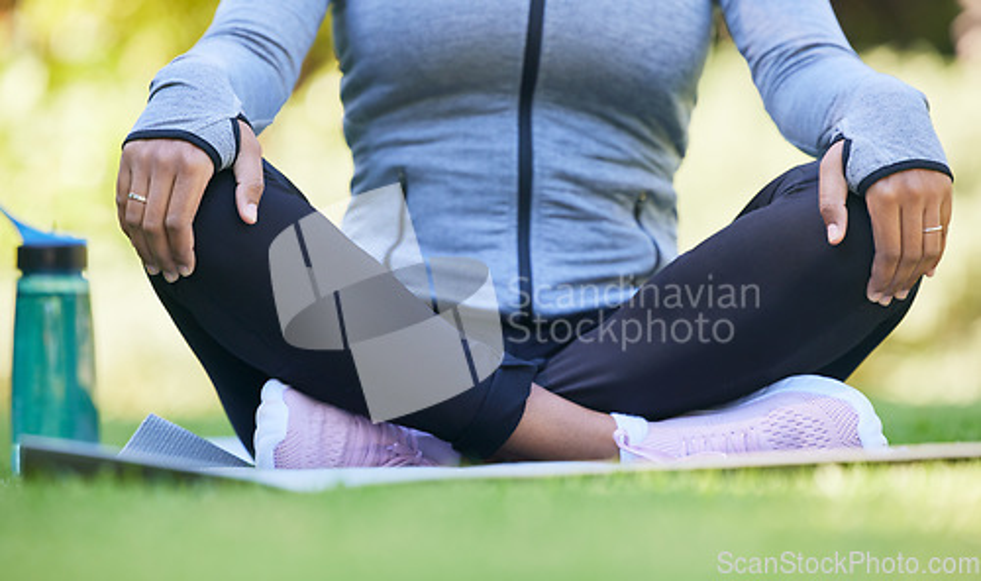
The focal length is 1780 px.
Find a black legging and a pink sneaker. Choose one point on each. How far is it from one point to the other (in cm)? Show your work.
Black legging: pixel (611, 358), depth ~ 156.0 cm
Pink sneaker: pixel (766, 422), depth ~ 150.6 cm
Offset in the image plane ~ 13.8 cm
Depth offset = 156.0 - 150.6 = 5.4 cm
Straight-line distance = sqrt(offset in the image plane**2 + depth offset**2) = sqrt(13.8**2 + 5.4**2) = 14.8 cm
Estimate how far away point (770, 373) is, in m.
1.560
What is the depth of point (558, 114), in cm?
172.2
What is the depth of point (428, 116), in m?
1.732
